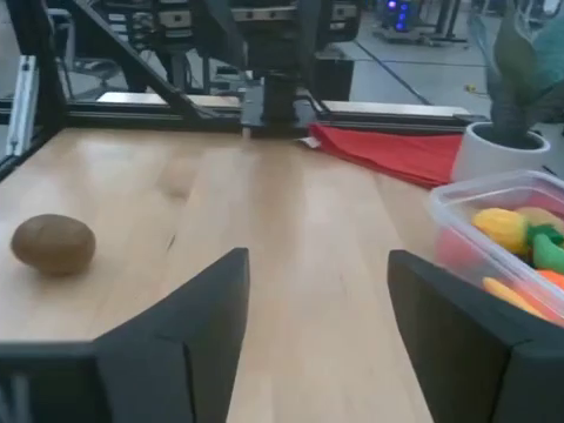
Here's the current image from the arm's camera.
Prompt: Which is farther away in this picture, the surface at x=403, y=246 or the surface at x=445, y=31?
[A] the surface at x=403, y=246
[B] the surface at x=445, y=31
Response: [B] the surface at x=445, y=31

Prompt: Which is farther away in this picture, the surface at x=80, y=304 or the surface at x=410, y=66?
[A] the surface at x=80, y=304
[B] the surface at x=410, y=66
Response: [B] the surface at x=410, y=66

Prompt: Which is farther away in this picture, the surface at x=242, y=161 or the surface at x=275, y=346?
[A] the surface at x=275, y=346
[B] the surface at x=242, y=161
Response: [B] the surface at x=242, y=161

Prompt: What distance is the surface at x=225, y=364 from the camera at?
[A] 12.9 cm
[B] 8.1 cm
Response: [B] 8.1 cm

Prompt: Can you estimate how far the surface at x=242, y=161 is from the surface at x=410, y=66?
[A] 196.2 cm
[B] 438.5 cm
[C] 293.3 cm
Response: [B] 438.5 cm

